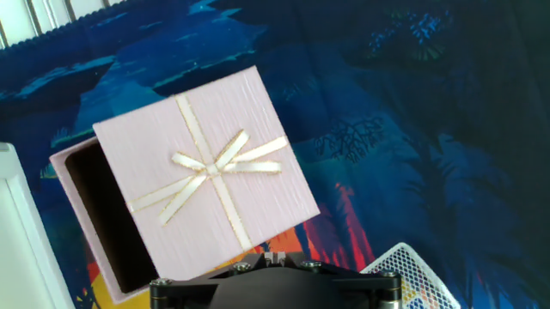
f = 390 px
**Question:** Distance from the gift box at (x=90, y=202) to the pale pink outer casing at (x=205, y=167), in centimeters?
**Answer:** About 12.2 centimeters

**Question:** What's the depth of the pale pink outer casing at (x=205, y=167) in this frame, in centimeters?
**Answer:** About 33.6 centimeters

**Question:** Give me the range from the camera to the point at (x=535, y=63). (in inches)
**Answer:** About 16.1 inches

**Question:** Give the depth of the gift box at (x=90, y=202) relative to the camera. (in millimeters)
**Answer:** About 366 millimeters

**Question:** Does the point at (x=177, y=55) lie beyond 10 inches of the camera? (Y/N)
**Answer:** Y

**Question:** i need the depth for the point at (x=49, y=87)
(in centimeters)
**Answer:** About 41.8 centimeters

